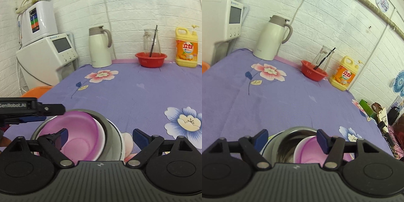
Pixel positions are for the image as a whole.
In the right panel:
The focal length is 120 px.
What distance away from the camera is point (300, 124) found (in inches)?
12.01

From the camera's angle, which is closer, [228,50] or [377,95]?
[228,50]

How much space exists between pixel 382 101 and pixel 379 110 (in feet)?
1.028

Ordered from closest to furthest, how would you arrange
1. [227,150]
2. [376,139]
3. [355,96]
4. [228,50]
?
1. [227,150]
2. [376,139]
3. [228,50]
4. [355,96]

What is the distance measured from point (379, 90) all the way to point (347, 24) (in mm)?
761

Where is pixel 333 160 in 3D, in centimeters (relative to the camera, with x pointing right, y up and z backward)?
(2.0, -3.7, -6.4)

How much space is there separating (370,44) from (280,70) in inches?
29.96

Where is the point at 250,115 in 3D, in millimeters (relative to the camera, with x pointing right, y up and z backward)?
(-119, -32, -241)

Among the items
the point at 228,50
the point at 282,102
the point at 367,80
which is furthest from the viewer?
the point at 367,80

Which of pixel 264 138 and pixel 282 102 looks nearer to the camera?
pixel 264 138

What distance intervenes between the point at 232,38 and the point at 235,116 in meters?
0.487

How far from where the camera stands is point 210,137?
5.85 inches

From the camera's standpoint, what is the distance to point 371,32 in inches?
26.85

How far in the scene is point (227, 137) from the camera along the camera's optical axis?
17.1 centimetres

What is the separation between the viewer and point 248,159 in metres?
0.064

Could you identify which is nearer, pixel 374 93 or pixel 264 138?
pixel 264 138

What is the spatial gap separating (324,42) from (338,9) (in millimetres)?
276

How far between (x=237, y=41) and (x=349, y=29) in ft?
2.517

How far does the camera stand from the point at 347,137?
0.358 m

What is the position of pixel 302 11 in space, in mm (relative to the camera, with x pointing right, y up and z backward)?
(6, 556, -565)

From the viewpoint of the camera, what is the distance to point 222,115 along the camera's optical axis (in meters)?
0.198

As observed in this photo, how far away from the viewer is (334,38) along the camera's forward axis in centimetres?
69.7

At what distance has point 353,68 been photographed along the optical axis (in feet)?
2.412
